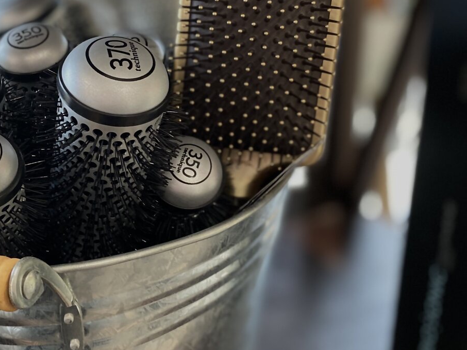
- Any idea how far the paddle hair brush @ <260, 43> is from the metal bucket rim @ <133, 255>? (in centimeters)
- 13.1 cm.
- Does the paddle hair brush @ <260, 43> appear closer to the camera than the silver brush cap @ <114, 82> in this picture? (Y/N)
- N.
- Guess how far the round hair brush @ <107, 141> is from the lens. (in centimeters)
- 34.9 cm.
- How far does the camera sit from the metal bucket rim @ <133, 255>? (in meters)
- 0.353 m.
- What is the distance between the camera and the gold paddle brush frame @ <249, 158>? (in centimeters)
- 44.3 cm.
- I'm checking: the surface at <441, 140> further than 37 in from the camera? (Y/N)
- N.
